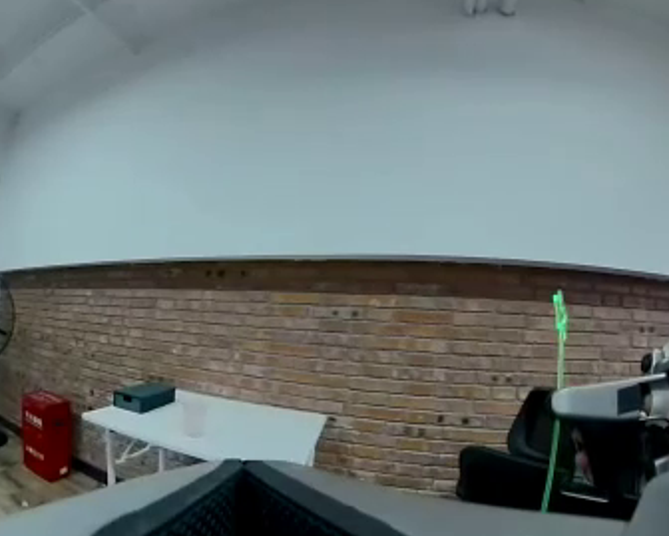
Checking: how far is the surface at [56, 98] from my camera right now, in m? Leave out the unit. 1.77
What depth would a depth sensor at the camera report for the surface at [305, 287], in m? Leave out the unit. 1.36
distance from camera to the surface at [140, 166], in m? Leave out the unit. 1.45
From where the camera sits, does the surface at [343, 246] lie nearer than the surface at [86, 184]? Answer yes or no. Yes.
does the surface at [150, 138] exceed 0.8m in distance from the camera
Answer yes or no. Yes.
